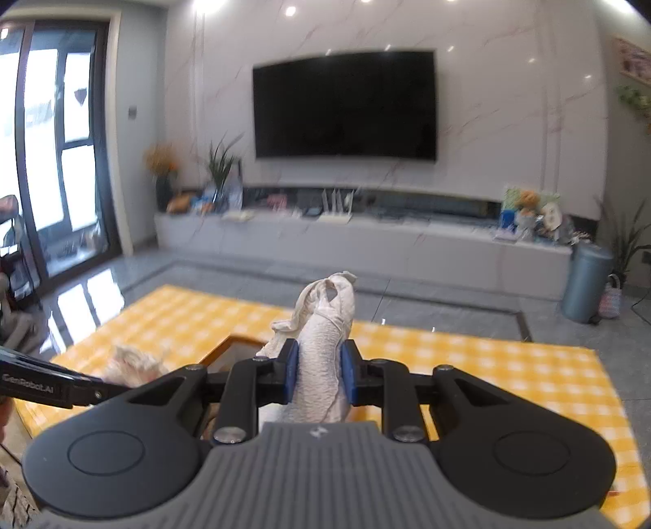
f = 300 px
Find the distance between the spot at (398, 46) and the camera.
4.8 feet
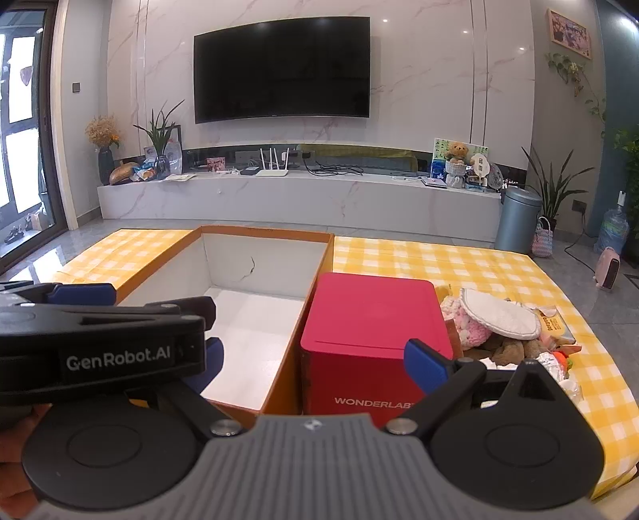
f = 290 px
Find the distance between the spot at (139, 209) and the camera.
6.9 feet
